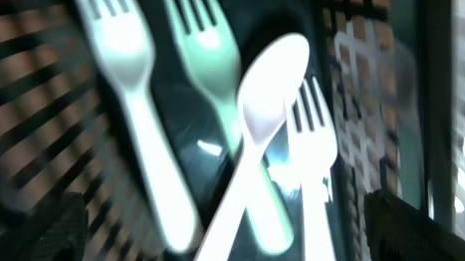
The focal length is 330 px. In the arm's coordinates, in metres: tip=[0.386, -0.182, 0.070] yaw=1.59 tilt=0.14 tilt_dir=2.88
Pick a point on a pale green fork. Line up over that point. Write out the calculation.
Pale green fork: at (209, 61)
Where the gripper would land: (234, 116)
Offset right in the image ≈ -0.012 m
Offset up in the image ≈ 0.027 m
Image right, in the arm's axes = (cos(yaw), sin(yaw)) = (cos(1.59), sin(1.59)) = (-0.019, 1.000)
Image up, in the arm's axes = (-sin(yaw), cos(yaw)) = (-1.000, -0.019)
Move = offset right × image right + offset up × image up = -0.012 × (-0.019, 1.000) + 0.027 × (-1.000, -0.019) = (-0.027, -0.013) m
Target = tip + move = (0.386, -0.182) + (-0.027, -0.013) = (0.359, -0.195) m
Distance to move = √((-0.027)² + (-0.013)²) = 0.030 m
Lined up before the move (within 0.02 m)? 0.030 ≥ 0.02, so no
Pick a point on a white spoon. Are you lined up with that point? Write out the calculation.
White spoon: at (263, 101)
Where the gripper would land: (234, 116)
Offset right in the image ≈ 0.012 m
Offset up in the image ≈ 0.012 m
Image right, in the arm's axes = (cos(yaw), sin(yaw)) = (cos(1.59), sin(1.59)) = (-0.019, 1.000)
Image up, in the arm's axes = (-sin(yaw), cos(yaw)) = (-1.000, -0.019)
Move = offset right × image right + offset up × image up = 0.012 × (-0.019, 1.000) + 0.012 × (-1.000, -0.019) = (-0.012, 0.012) m
Target = tip + move = (0.386, -0.182) + (-0.012, 0.012) = (0.374, -0.170) m
Distance to move = √((-0.012)² + 0.012²) = 0.017 m
Lined up (within 0.02 m)? 0.017 < 0.02, so yes
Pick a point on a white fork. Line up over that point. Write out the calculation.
White fork: at (135, 82)
Where the gripper would land: (234, 116)
Offset right in the image ≈ -0.047 m
Offset up in the image ≈ 0.018 m
Image right, in the arm's axes = (cos(yaw), sin(yaw)) = (cos(1.59), sin(1.59)) = (-0.019, 1.000)
Image up, in the arm's axes = (-sin(yaw), cos(yaw)) = (-1.000, -0.019)
Move = offset right × image right + offset up × image up = -0.047 × (-0.019, 1.000) + 0.018 × (-1.000, -0.019) = (-0.017, -0.047) m
Target = tip + move = (0.386, -0.182) + (-0.017, -0.047) = (0.369, -0.229) m
Distance to move = √((-0.017)² + (-0.047)²) = 0.050 m
Lined up before the move (within 0.02 m)? 0.050 ≥ 0.02, so no
